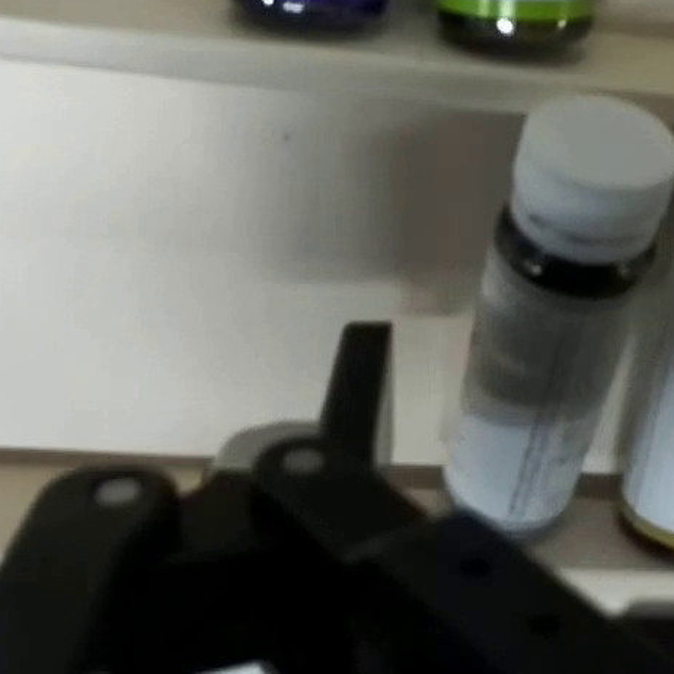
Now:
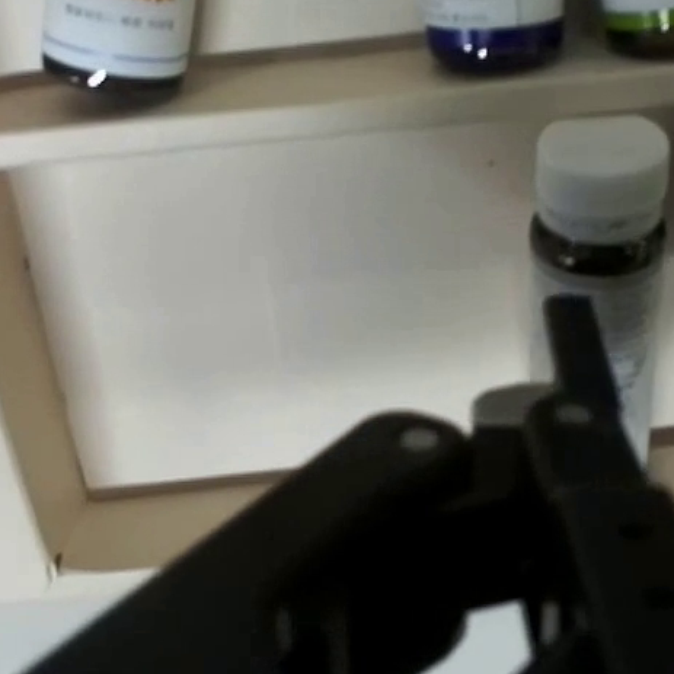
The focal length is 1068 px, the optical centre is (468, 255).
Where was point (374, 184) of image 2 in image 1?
[142, 136]
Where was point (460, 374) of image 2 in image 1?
[211, 375]
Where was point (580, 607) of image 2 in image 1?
on the gripper
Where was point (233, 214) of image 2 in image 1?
out of view
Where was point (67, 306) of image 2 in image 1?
out of view
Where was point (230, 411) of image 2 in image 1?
out of view
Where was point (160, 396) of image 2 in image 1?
out of view
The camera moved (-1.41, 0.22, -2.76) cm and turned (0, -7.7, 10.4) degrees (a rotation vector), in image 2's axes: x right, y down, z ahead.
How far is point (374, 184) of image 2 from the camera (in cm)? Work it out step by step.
Same point in image 1: (142, 136)
Lens distortion: small
Corrected for the turn = (142, 136) rotated by (0, 7.7, -10.4) degrees = (277, 186)
Shift in x = 277 - 374 = -97 px
Pixels from centre = 277 - 468 = -191 px
Depth = (focal length * move right - pixels from centre * move ahead) / shift = (1068 * (-1.41) - (-191) * (-2.76)) / (-97) = (-1505.88 - 527.16) / (-97) = -2033.04 / (-97) = 21.0 cm
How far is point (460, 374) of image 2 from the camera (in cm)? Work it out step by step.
Same point in image 1: (211, 375)
Lens distortion: small
Corrected for the turn = (211, 375) rotated by (0, 7.7, -10.4) degrees = (383, 403)
Shift in x = 383 - 460 = -77 px
Pixels from centre = 383 - 468 = -85 px
Depth = (focal length * move right - pixels from centre * move ahead) / shift = (1068 * (-1.41) - (-85) * (-2.76)) / (-77) = (-1505.88 - 234.6) / (-77) = -1740.48 / (-77) = 22.6 cm
